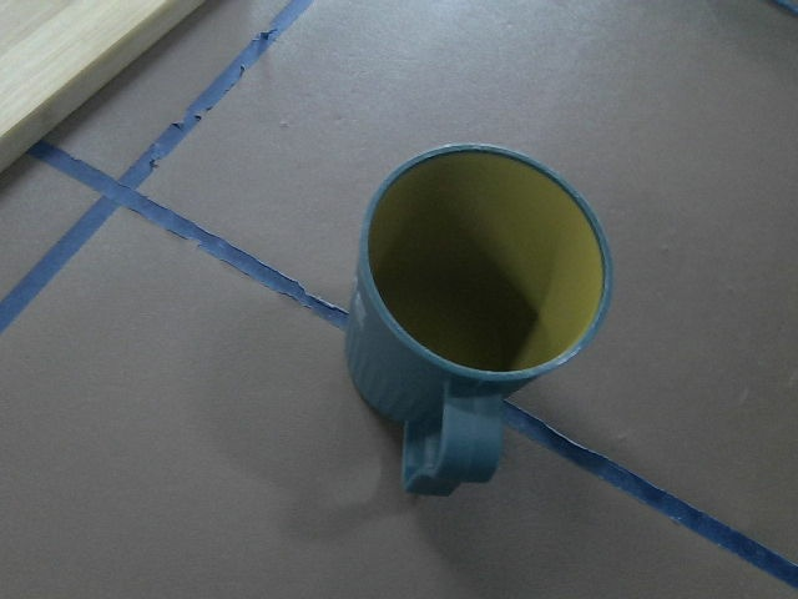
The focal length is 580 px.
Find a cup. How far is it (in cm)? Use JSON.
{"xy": [483, 277], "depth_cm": 26.0}
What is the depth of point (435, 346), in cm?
26.5
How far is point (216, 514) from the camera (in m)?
0.226
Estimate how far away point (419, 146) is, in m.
0.316
